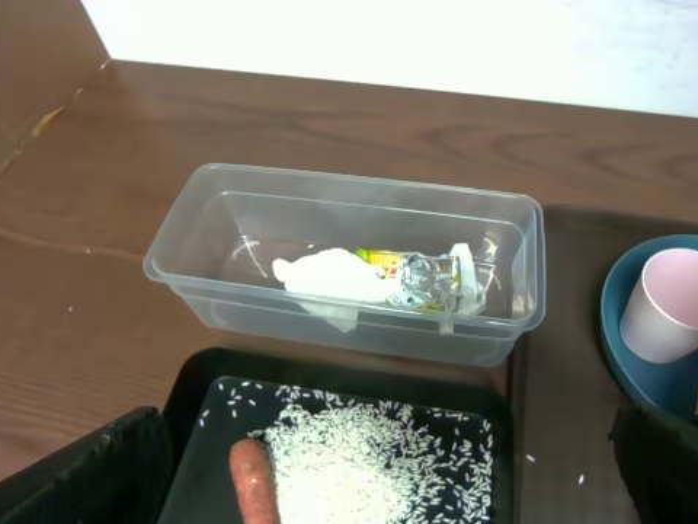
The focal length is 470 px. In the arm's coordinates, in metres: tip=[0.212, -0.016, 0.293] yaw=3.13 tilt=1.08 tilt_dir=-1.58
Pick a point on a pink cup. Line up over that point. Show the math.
Pink cup: at (684, 304)
Going straight down, the gripper lands: below the picture
Offset right in the picture ~ 0.234 m
Offset up in the picture ~ 0.164 m
Picture right, in the arm's axes = (cos(yaw), sin(yaw)) = (cos(3.13), sin(3.13)) = (-1.000, 0.012)
Picture up, in the arm's axes = (-sin(yaw), cos(yaw)) = (-0.012, -1.000)
Move = offset right * picture right + offset up * picture up = 0.234 * (-1.000, 0.012) + 0.164 * (-0.012, -1.000) = (-0.236, -0.161) m
Goal = tip + move = (0.212, -0.016) + (-0.236, -0.161) = (-0.024, -0.177) m
Length of the move = sqrt((-0.236)**2 + (-0.161)**2) = 0.286 m
Lined up before the move (within 0.02 m)? 0.286 >= 0.02, so no
